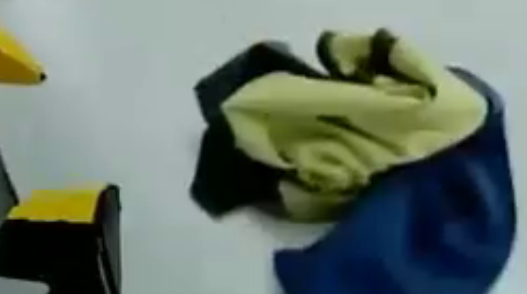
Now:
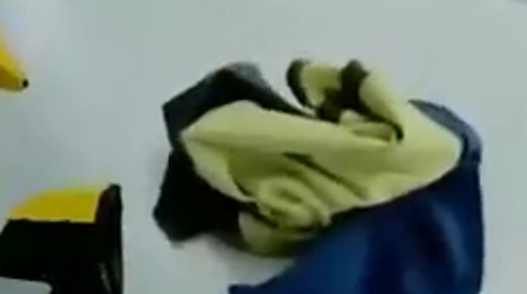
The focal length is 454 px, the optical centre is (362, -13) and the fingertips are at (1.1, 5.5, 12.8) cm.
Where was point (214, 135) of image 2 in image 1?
[254, 103]
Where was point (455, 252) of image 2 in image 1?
[489, 203]
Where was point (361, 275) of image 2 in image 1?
[404, 231]
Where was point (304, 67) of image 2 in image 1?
[333, 37]
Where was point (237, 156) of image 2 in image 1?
[276, 124]
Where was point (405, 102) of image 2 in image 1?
[434, 64]
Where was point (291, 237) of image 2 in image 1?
[333, 200]
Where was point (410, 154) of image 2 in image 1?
[442, 112]
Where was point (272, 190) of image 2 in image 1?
[312, 155]
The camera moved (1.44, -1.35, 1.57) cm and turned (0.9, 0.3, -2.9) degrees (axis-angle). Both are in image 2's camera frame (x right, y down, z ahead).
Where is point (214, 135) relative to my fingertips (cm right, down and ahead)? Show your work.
In image 1: (254, 103)
Lens distortion: too large to triangulate
Depth by eye: about 22.8 cm
Right of the camera: about -8.1 cm
Down from the camera: about 8.0 cm
Offset = (right, down, depth) - fingertips = (-8.1, 8.0, 22.8) - (1.1, 5.5, 12.8) = (-9.2, 2.5, 10.0) cm
Would the fingertips close on that exact spot? no
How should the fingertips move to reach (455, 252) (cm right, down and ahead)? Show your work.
In image 1: (489, 203)
Lens distortion: too large to triangulate
Depth by eye: about 21.8 cm
Right of the camera: about 5.1 cm
Down from the camera: about 14.8 cm
Offset = (right, down, depth) - fingertips = (5.1, 14.8, 21.8) - (1.1, 5.5, 12.8) = (4.0, 9.3, 9.0) cm
Would the fingertips close on that exact spot? no
